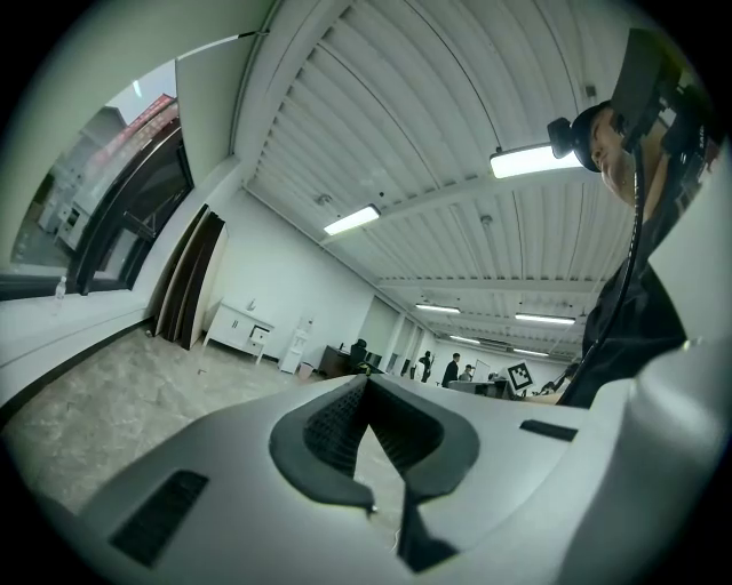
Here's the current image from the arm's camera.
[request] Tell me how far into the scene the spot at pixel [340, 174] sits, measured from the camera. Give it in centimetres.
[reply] 205.5 centimetres
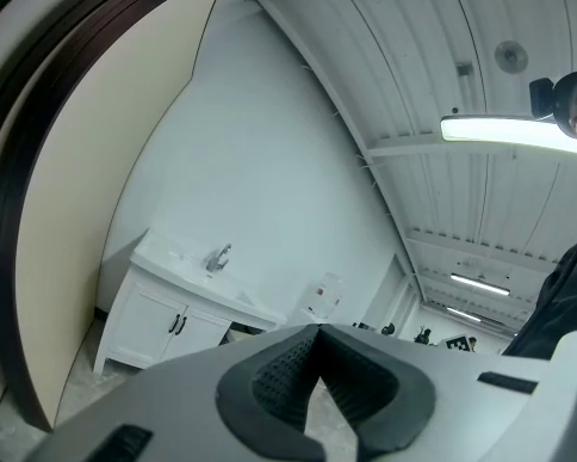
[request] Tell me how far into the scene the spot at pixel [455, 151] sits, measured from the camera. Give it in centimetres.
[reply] 116.3 centimetres
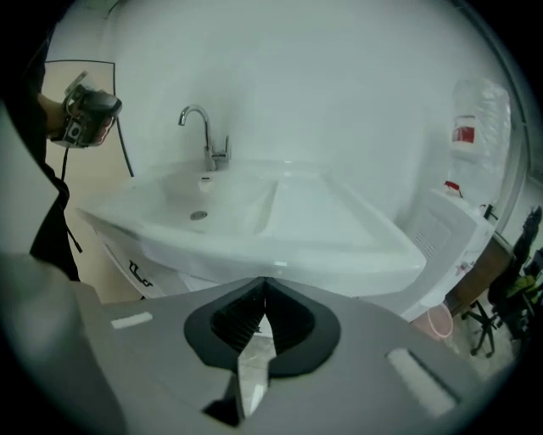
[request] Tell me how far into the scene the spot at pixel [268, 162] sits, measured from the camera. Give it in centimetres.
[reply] 53.7 centimetres
